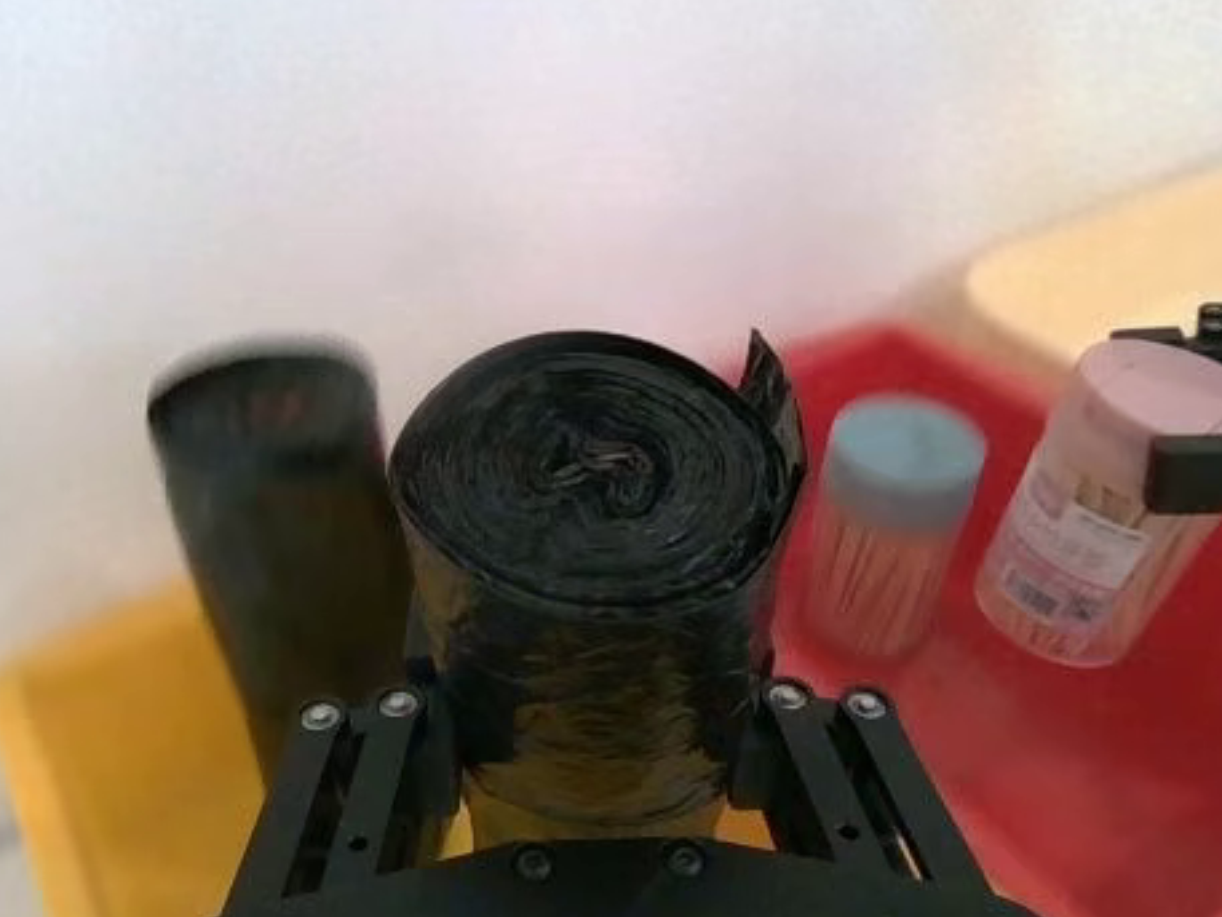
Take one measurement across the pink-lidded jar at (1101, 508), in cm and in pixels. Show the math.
Actual size: about 8.6 cm
Edges: (1014, 637), (1205, 359)
Size in the image = sqrt((1205 - 1014)^2 + (637 - 359)^2) = 337 px
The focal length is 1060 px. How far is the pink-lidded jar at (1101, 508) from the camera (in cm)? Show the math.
Depth = focal length * actual size / size in the image = 1060 * 8.6 / 337 = 27.1 cm
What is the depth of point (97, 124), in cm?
24.3
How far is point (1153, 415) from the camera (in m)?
0.239
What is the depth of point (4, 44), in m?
0.224
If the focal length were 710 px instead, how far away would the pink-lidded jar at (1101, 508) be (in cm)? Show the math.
Depth = focal length * actual size / size in the image = 710 * 8.6 / 337 = 18.1 cm
